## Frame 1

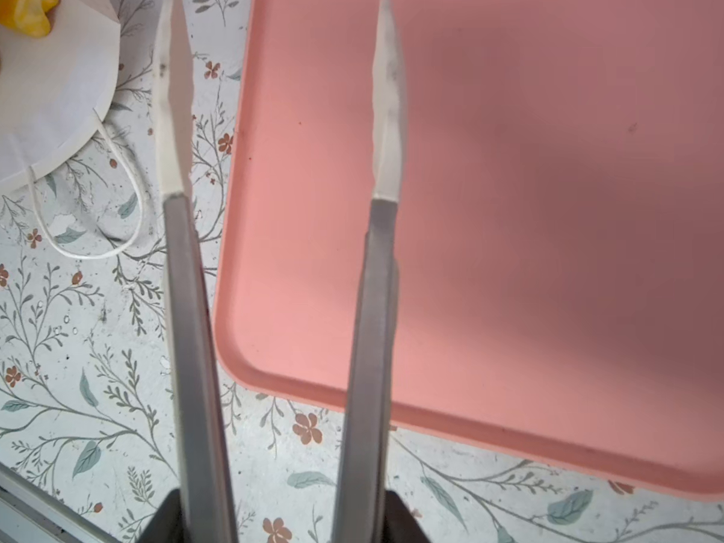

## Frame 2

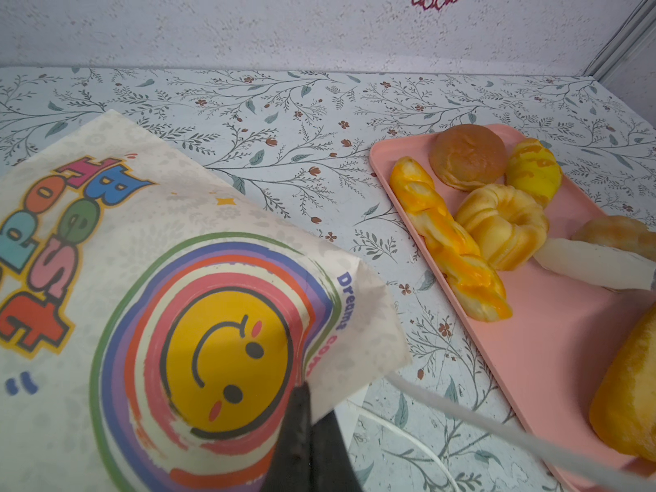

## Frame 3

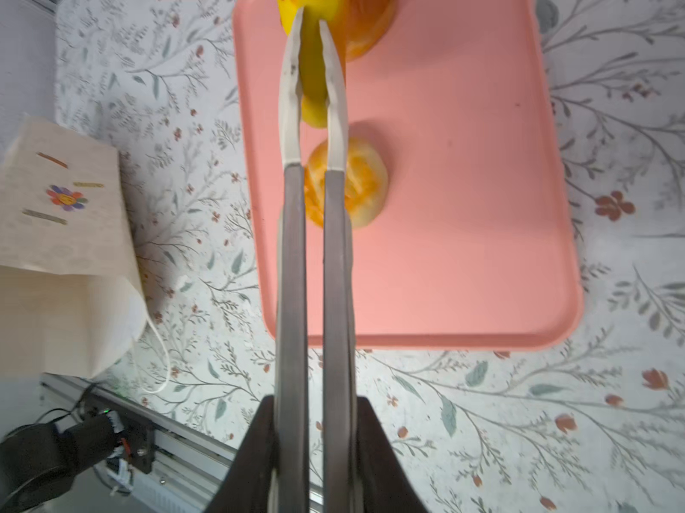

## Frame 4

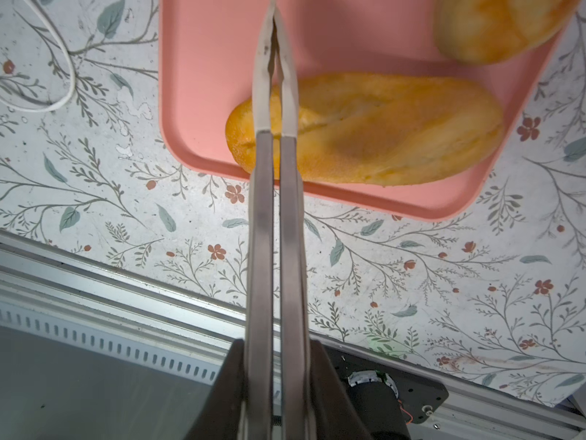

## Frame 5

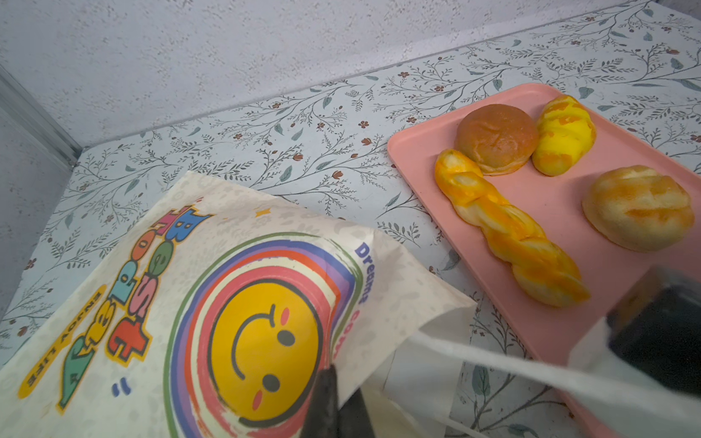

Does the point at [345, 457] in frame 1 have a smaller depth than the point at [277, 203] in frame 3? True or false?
True
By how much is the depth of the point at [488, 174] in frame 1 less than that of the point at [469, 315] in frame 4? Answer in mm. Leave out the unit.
59
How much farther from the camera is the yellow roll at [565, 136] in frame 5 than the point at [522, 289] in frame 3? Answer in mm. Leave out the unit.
126
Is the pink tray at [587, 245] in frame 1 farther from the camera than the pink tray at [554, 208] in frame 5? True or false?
False
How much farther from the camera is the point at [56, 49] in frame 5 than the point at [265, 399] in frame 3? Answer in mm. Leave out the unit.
348
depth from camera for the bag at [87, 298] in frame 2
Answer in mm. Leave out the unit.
133
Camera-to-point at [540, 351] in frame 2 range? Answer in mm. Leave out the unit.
279
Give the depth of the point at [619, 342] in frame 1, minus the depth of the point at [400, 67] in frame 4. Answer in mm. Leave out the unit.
29
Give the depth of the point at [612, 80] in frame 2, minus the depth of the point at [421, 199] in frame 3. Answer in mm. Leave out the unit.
413
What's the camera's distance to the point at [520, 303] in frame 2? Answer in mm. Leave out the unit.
304
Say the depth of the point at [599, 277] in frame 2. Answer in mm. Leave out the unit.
279
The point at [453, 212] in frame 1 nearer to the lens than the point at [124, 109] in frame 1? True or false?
True
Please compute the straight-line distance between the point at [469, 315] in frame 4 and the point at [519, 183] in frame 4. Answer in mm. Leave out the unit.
142
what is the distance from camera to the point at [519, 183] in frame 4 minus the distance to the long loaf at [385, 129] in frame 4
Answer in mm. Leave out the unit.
73
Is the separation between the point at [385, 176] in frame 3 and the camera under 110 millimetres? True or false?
False
